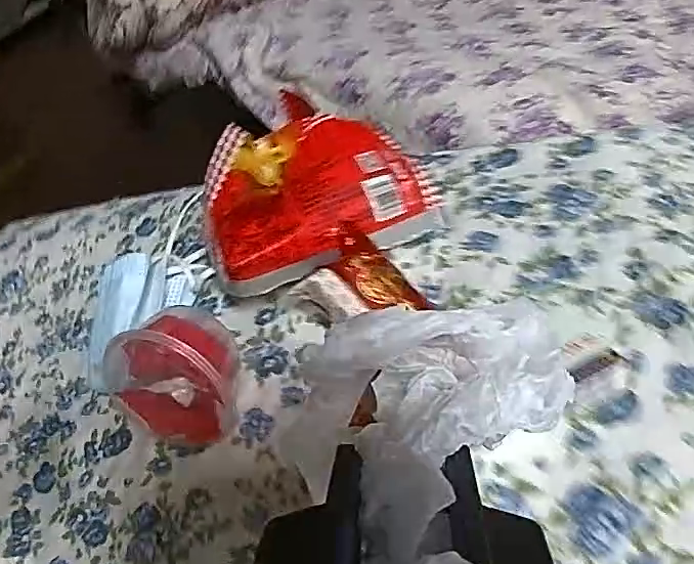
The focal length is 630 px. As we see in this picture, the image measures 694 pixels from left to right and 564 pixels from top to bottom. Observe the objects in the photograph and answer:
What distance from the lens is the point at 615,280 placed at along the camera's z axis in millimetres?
246

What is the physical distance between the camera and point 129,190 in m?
1.405

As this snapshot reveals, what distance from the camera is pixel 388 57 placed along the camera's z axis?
2.440ft

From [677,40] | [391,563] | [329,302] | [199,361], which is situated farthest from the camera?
[677,40]

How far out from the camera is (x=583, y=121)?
0.552m

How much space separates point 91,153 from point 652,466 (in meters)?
1.668

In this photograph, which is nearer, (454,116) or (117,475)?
(117,475)

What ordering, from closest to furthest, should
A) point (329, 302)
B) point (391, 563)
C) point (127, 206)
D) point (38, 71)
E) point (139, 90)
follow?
point (391, 563), point (329, 302), point (127, 206), point (139, 90), point (38, 71)

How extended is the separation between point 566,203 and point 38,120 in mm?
2039

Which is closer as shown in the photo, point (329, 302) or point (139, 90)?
point (329, 302)

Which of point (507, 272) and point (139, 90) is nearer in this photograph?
point (507, 272)

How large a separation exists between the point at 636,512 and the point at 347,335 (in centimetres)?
12.3

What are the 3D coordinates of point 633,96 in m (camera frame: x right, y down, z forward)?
(0.289, -0.194, 0.580)

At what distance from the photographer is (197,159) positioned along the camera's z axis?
1408 millimetres

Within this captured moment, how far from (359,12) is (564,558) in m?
0.973

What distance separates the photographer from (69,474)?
25.5 cm

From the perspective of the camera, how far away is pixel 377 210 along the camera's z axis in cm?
28.0

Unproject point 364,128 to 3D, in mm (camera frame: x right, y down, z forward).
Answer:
(8, -74, 297)

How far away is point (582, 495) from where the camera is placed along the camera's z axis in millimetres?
189

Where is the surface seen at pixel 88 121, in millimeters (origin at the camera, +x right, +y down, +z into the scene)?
(-786, -486, 1754)

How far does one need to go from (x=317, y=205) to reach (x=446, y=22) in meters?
0.732

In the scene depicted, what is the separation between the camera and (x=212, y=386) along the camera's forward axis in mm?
224

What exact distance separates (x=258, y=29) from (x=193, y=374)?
85.4cm
